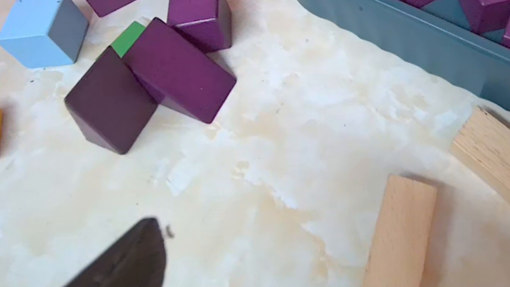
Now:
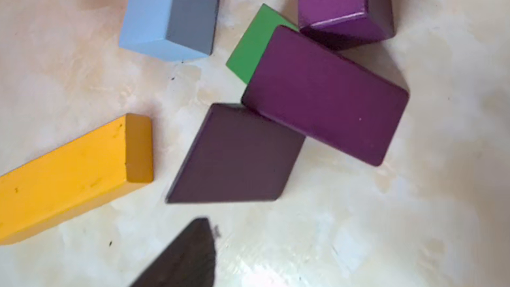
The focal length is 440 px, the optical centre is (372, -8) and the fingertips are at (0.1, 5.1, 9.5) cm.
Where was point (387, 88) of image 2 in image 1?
[223, 73]
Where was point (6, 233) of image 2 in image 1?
out of view
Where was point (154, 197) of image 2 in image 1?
out of view
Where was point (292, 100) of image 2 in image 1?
[157, 67]
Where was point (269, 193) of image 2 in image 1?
[121, 142]
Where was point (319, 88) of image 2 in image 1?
[178, 64]
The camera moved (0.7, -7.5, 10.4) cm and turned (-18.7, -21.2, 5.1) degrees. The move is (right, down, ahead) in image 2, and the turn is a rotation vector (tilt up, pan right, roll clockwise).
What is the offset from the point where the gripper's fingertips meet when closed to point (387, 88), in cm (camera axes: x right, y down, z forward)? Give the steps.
Same point in image 1: (223, 73)
Lens distortion: small
Without the rotation = (223, 73) rotated by (18.7, 21.2, -5.1) degrees = (394, -69)
Shift in y = -69 - 88 = -157 px
Pixels from centre = -69 - (-8) = -61 px
Depth = (focal length * move down - pixels from centre * move ahead) / shift = (440 * (-7.5) - (-61) * 10.4) / (-157) = (-3300 - (-634.4)) / (-157) = -2665.6 / (-157) = 17.0 cm
Right of the camera ≈ 0.6 cm
Down from the camera ≈ 3.5 cm
From the fingertips = (right, down, depth) - fingertips = (0.6, 3.5, 17.0) - (0.1, 5.1, 9.5) = (0.5, -1.6, 7.5) cm
If I closed now, would that point be between the fingertips? no
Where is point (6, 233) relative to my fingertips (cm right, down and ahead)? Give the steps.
Same point in image 1: out of view, so can't triangulate
Depth by eye ≈ 20.7 cm
Right of the camera ≈ -17.3 cm
Down from the camera ≈ 10.6 cm
From the fingertips = (right, down, depth) - fingertips = (-17.3, 10.6, 20.7) - (0.1, 5.1, 9.5) = (-17.4, 5.5, 11.2) cm
If I closed now, would that point be between the fingertips? no
